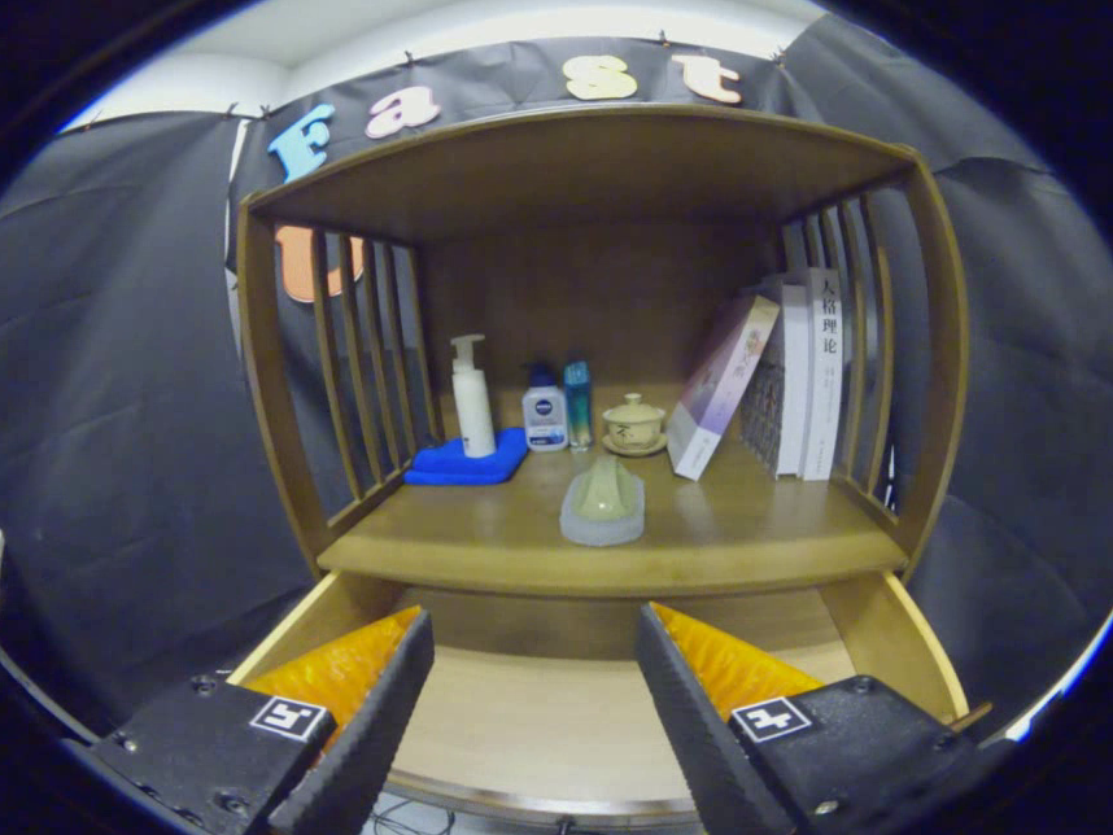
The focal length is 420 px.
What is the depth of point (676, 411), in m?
0.560
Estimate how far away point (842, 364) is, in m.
0.354
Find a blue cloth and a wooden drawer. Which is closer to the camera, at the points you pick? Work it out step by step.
Blue cloth: pixel (442, 467), depth ≈ 51.0 cm
Wooden drawer: pixel (535, 743), depth ≈ 24.4 cm
Compare the depths: 24.4 < 51.0
Closer to the camera: wooden drawer
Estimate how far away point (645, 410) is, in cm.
52.5
